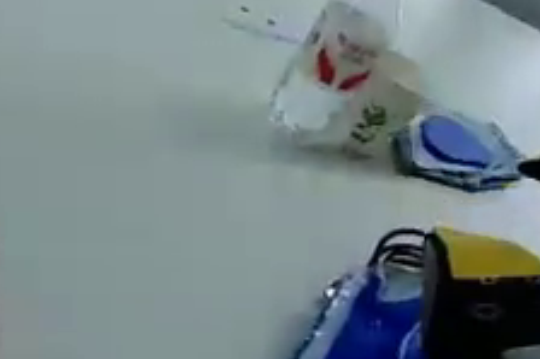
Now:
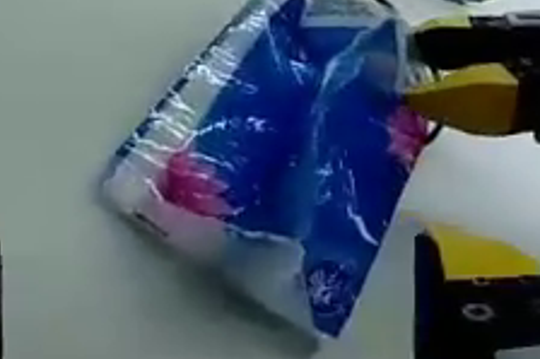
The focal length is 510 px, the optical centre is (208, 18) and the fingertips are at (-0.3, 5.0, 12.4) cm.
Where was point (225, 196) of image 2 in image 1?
out of view
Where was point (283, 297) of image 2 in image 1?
out of view
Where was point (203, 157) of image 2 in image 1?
out of view
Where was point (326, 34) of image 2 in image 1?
[400, 307]
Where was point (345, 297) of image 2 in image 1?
out of view
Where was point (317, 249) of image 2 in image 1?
out of view
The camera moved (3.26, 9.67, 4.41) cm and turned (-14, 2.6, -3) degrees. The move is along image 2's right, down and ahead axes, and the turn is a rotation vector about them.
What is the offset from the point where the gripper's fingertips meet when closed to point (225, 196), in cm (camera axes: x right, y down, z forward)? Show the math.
In image 1: out of view, so can't triangulate
Depth by eye ≈ 16.3 cm
Right of the camera ≈ 0.5 cm
Down from the camera ≈ 5.9 cm
Offset = (right, down, depth) - fingertips = (0.5, 5.9, 16.3) - (-0.3, 5.0, 12.4) = (0.8, 0.9, 3.9) cm
Between the fingers? no
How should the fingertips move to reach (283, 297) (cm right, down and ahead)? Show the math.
In image 1: out of view, so can't triangulate
Depth by eye ≈ 14.6 cm
Right of the camera ≈ 2.4 cm
Down from the camera ≈ 9.0 cm
Offset = (right, down, depth) - fingertips = (2.4, 9.0, 14.6) - (-0.3, 5.0, 12.4) = (2.7, 4.0, 2.2) cm
Between the fingers? no
